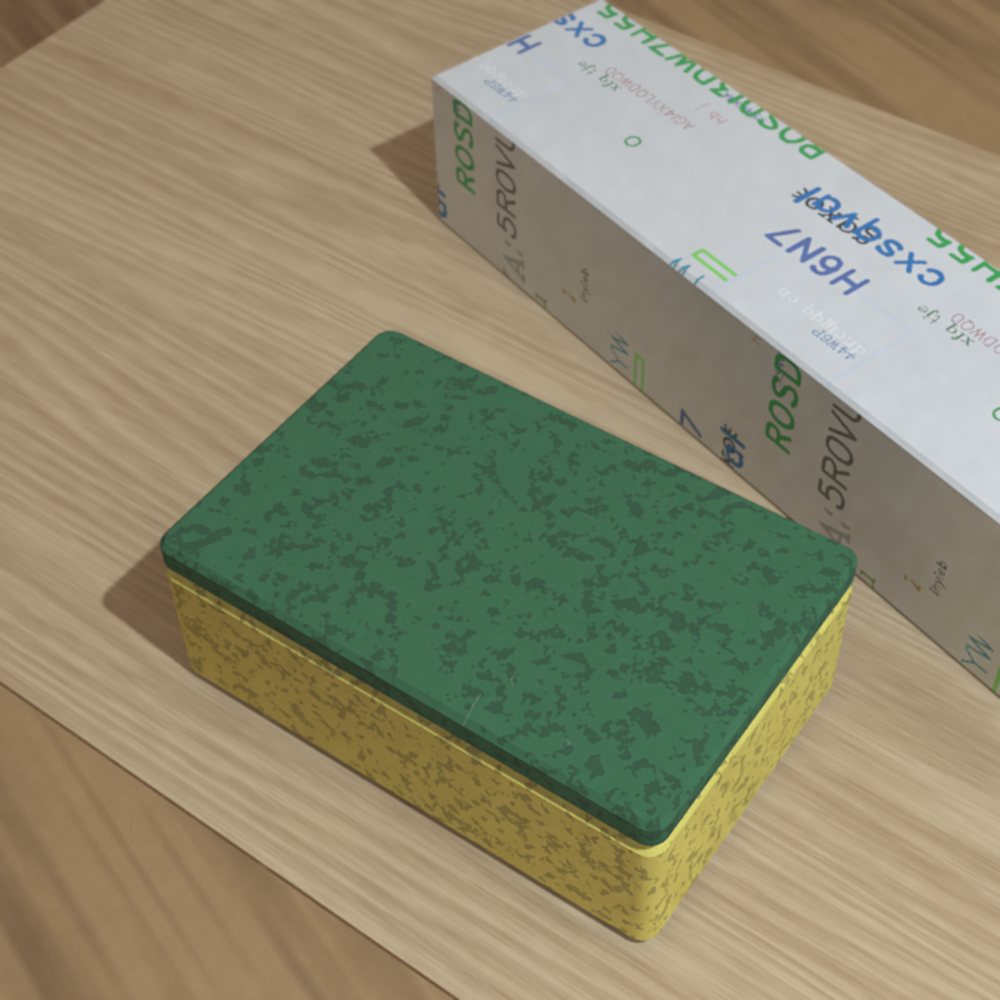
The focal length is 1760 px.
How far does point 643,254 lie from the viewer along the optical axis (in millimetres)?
323

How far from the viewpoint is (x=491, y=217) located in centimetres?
36.5

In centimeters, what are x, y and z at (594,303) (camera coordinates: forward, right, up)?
(34.7, 1.9, 3.9)

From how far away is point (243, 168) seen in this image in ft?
1.309

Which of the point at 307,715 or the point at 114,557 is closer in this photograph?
the point at 307,715

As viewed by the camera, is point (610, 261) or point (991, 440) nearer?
point (991, 440)

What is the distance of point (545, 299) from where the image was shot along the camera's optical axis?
363 mm

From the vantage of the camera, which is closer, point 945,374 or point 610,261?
point 945,374

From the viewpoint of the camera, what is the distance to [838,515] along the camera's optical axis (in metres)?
0.312

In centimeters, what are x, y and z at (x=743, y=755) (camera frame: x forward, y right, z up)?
(26.5, 3.7, -3.9)

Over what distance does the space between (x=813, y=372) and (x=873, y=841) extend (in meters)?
0.078

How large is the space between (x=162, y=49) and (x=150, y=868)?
0.227 m

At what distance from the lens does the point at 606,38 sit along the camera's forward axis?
364 mm

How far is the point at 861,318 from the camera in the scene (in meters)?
0.306

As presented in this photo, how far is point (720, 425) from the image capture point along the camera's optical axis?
33.0 cm

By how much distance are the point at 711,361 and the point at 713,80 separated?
0.067m

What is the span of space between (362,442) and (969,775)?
11.4 cm
